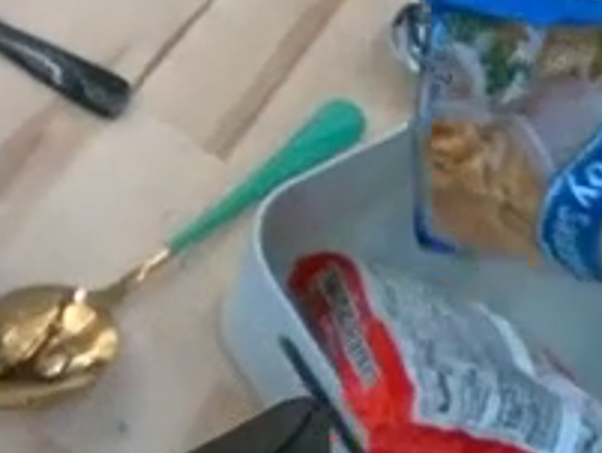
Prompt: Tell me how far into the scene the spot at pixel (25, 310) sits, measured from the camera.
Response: ~34.6 centimeters

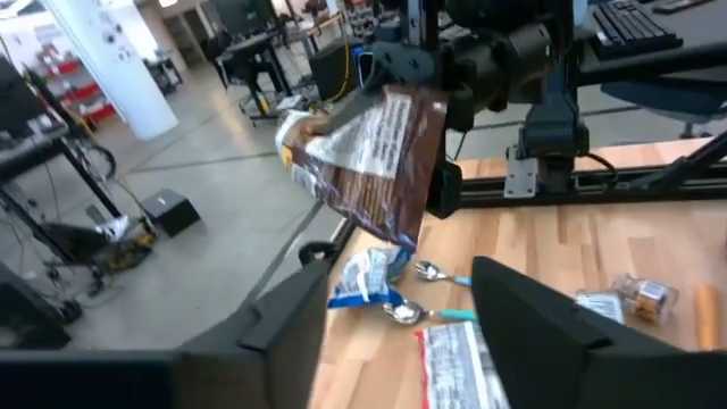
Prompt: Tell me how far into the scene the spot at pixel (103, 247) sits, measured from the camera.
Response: ~304.7 centimeters

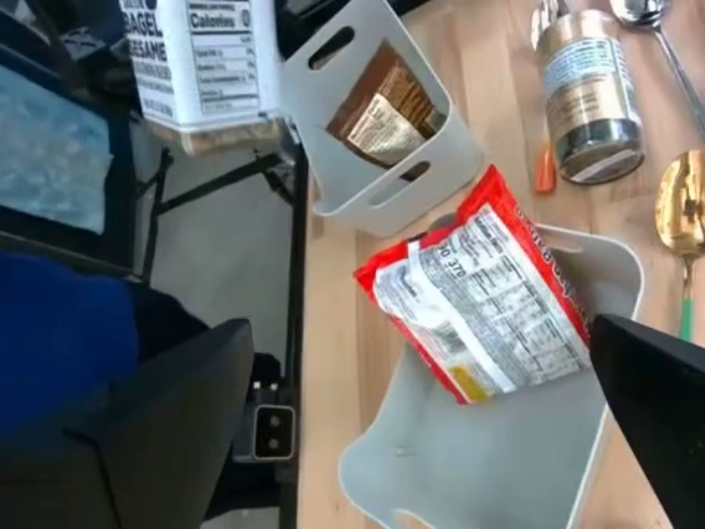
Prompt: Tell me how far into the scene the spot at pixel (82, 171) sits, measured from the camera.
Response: ~229.4 centimeters

